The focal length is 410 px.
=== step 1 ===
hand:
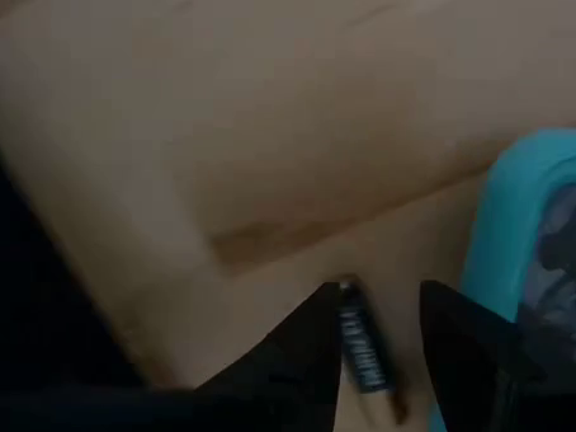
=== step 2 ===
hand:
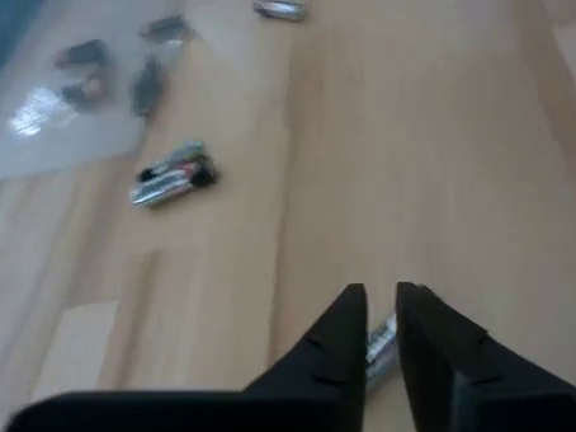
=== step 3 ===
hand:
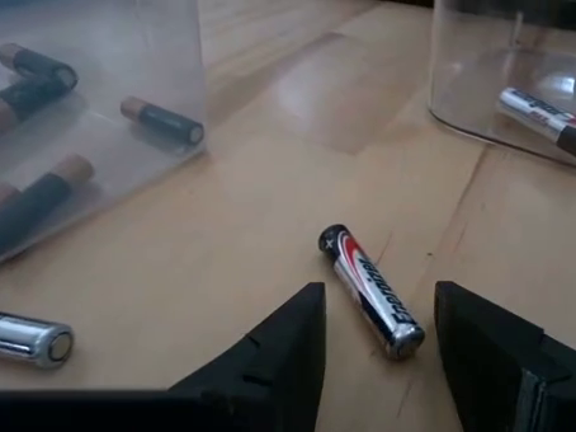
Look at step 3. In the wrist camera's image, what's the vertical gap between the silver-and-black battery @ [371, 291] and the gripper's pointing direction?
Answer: up: 0.2 cm
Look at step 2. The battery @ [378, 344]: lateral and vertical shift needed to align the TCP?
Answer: right: 0.4 cm, down: 3.2 cm
